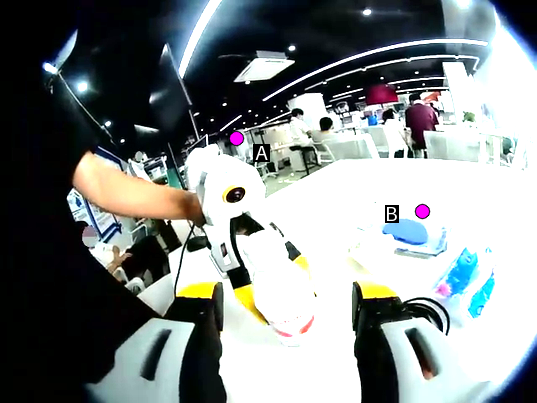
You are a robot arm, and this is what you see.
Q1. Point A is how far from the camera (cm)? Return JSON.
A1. {"answer_cm": 534.2}

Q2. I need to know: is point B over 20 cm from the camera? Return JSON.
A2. {"answer": true}

